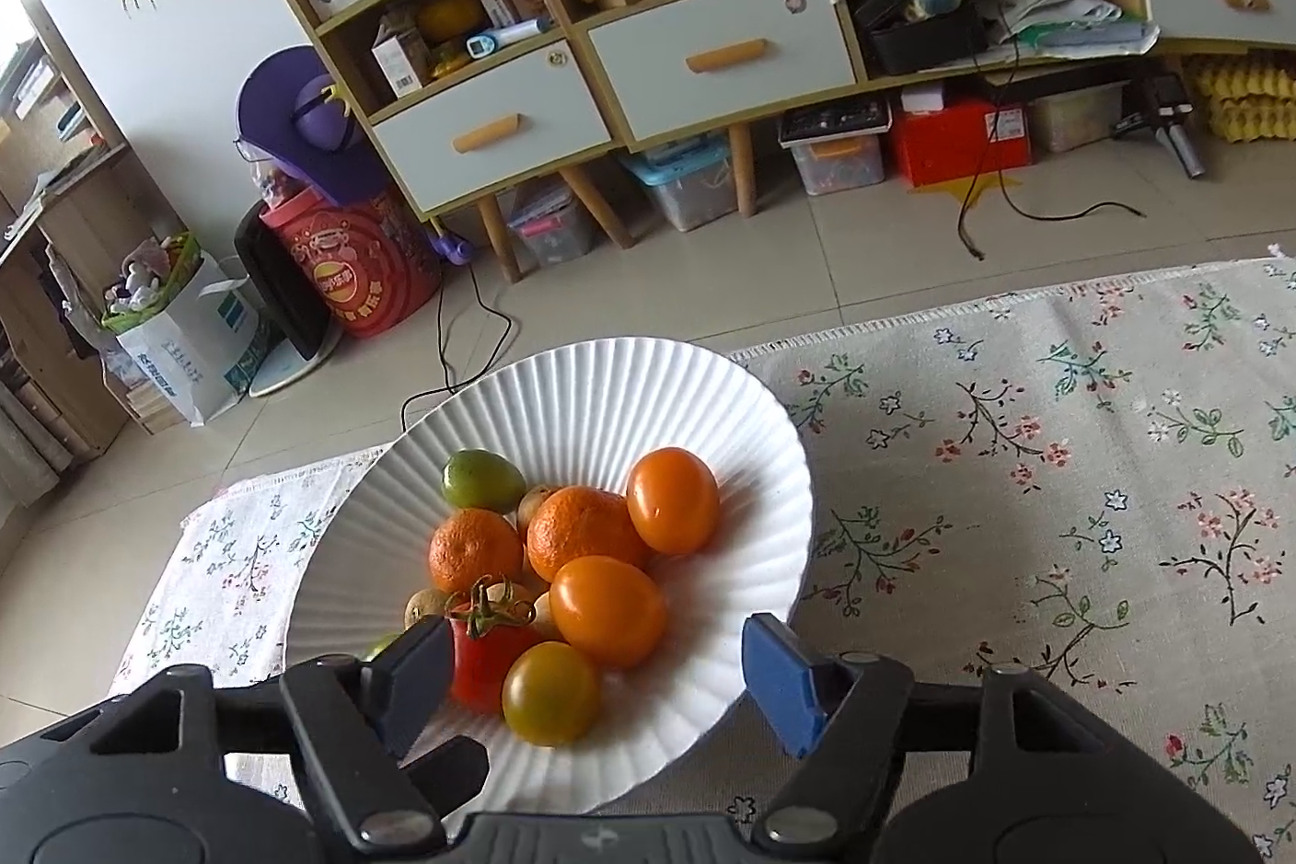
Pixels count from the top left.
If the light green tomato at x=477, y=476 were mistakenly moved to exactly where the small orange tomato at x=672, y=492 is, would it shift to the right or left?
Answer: right
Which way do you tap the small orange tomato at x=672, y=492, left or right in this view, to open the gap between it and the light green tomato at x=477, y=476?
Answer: right
